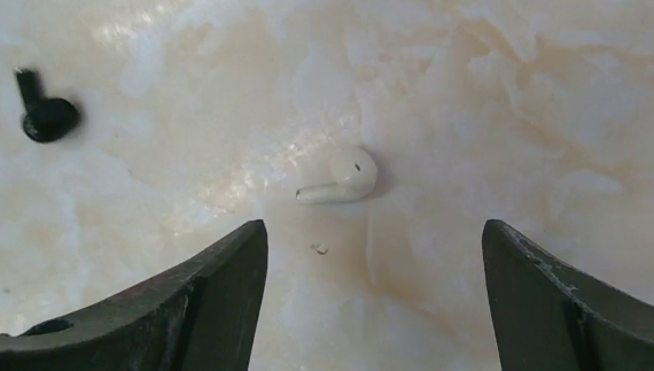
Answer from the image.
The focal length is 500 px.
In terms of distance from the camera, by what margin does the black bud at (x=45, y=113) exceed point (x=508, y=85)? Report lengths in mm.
26
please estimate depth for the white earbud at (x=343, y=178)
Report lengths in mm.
185
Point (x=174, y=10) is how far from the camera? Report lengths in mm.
190
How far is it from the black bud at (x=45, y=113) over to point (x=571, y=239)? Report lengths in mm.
199
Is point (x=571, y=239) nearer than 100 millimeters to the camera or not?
no
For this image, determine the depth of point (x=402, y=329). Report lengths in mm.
188
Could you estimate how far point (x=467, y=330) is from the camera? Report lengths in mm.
184
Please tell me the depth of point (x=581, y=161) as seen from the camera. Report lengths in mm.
168
